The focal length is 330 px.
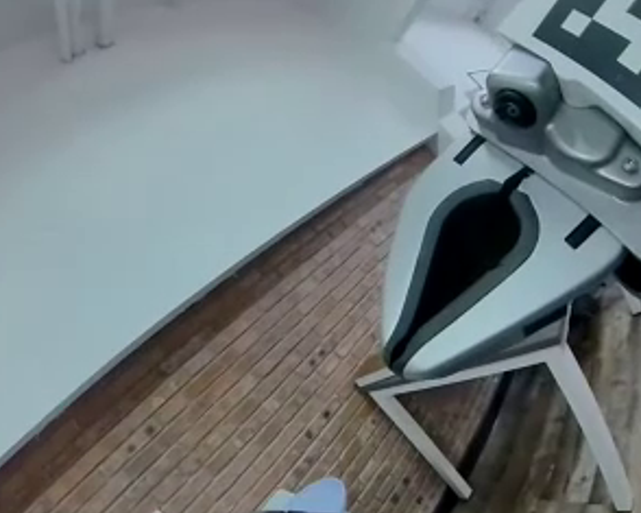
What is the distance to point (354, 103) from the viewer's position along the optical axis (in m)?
2.09

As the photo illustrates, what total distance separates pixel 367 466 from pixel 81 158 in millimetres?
1641

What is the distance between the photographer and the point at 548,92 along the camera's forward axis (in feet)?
0.36

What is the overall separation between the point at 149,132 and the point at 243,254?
676mm

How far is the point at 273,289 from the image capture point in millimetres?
1345

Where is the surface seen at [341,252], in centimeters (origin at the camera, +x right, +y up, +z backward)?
(10.0, 2.3, -162.4)

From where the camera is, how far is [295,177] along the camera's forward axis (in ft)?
4.97

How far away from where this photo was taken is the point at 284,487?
37.44 inches

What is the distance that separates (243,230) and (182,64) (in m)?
1.06

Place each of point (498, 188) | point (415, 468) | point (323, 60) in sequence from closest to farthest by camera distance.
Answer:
point (498, 188)
point (415, 468)
point (323, 60)

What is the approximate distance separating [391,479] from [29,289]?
4.941 feet

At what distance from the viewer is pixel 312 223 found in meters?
1.63

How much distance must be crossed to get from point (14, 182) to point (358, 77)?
214.8 cm

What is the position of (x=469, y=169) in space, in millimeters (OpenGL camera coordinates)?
(68, 42, -151)

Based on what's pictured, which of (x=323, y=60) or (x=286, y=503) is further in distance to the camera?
(x=323, y=60)

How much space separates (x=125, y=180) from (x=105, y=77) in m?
0.67

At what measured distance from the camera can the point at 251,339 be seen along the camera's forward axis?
1.19 m

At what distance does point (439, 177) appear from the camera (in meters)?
0.16

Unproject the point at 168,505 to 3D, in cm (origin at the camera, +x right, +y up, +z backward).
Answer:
(-47.1, -75.5, -76.0)

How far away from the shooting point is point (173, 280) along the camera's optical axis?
1.02 m

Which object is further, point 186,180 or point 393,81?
point 393,81

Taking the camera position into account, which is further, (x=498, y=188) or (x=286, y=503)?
(x=286, y=503)

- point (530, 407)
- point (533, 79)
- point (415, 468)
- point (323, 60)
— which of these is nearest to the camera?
point (533, 79)
